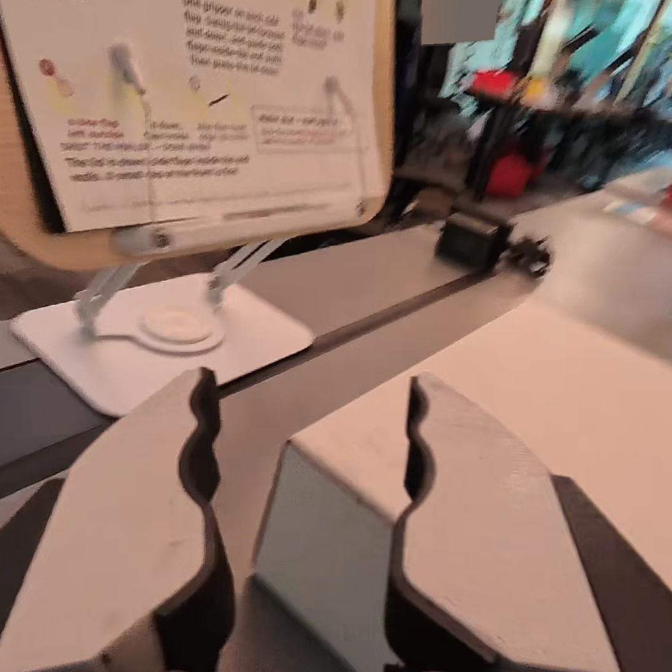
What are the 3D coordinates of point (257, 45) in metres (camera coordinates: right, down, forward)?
(-0.051, -0.178, 0.348)

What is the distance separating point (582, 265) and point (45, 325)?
2.977 feet

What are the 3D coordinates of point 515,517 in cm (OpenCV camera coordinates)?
(2.9, 3.0, 8.0)

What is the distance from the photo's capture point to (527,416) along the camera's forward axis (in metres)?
0.283

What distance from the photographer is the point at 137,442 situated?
0.314 feet

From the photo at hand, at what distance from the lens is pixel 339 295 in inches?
24.32

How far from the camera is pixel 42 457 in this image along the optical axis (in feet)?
1.005

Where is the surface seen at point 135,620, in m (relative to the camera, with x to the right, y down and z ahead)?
(-0.026, 0.038, 0.061)

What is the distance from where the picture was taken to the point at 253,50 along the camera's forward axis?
0.346m

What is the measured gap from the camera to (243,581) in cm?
26.7

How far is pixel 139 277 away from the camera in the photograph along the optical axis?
6.676 feet

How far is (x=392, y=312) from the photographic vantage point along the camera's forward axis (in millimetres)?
616

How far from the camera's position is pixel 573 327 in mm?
414
